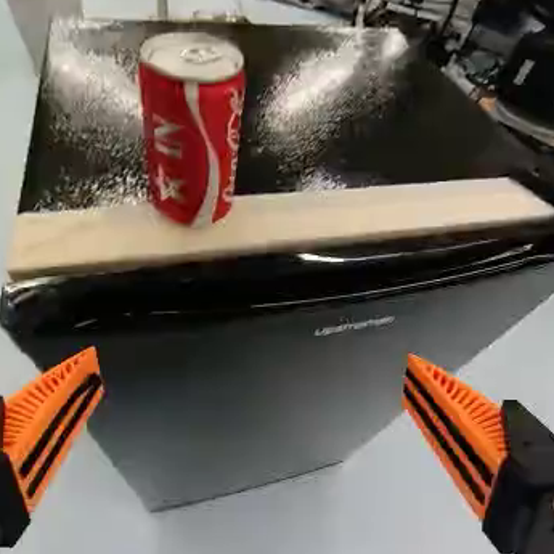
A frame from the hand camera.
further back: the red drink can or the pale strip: pale strip
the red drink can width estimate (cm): 5.6
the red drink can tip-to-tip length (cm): 11.4
